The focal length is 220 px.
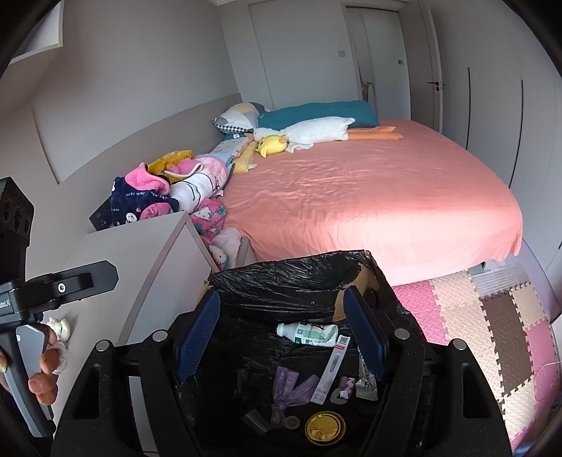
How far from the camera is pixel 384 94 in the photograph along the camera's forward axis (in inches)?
117.95

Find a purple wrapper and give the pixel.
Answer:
(290,385)

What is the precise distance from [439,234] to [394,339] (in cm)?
90.6

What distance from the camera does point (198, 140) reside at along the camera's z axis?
1380 millimetres

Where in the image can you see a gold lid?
[325, 427]

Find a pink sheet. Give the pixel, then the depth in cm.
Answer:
(369, 197), 83.5 cm

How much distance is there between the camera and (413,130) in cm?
138.8

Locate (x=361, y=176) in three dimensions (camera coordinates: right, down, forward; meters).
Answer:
(0.391, -0.295, 0.976)

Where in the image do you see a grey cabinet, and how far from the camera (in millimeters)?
[141,253], 358 millimeters

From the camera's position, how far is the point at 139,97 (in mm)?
756

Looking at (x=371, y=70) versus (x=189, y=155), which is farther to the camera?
(x=371, y=70)

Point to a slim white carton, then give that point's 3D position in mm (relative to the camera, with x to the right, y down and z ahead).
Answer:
[329, 373], at (96, 278, 368)

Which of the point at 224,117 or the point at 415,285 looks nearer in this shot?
the point at 415,285

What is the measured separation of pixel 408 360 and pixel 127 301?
1.207 feet

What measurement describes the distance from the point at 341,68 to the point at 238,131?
1.767 m

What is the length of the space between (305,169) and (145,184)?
0.813 metres

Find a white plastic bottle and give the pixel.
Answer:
(308, 333)

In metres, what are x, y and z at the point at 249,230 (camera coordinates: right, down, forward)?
(-0.129, -0.025, 0.844)

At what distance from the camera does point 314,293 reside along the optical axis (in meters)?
0.422

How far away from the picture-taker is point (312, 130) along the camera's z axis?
4.536 ft

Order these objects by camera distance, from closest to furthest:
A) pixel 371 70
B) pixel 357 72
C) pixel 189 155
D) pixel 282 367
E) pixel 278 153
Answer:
pixel 282 367 < pixel 189 155 < pixel 278 153 < pixel 357 72 < pixel 371 70

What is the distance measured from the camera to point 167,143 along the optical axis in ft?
3.371

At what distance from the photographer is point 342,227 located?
2.596ft
